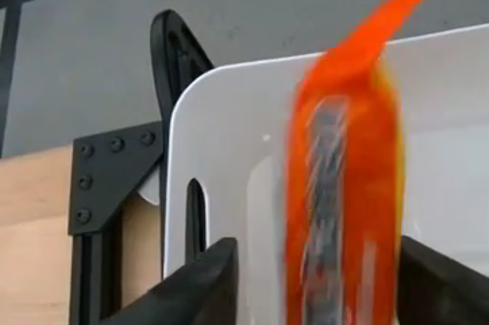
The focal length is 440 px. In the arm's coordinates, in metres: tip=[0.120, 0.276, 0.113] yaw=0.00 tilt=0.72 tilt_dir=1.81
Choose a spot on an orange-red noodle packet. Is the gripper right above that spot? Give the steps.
Orange-red noodle packet: pixel (342, 196)
Where the gripper would land: (315, 262)
Error right in the picture ≈ 0.008 m
Error up in the picture ≈ 0.011 m
Picture right, in the arm's axes = (cos(yaw), sin(yaw)) = (cos(0.00), sin(0.00)) = (1.000, 0.000)
Picture up, in the arm's axes = (-sin(yaw), cos(yaw)) = (0.000, 1.000)
Move = error right × picture right + error up × picture up = 0.008 × (1.000, 0.000) + 0.011 × (0.000, 1.000) = (0.008, 0.011) m
Target = tip + move = (0.120, 0.276) + (0.008, 0.011) = (0.128, 0.287) m
Length of the move = √(0.008² + 0.011²) = 0.014 m
Lined up (within 0.02 m)? 0.014 < 0.02, so yes
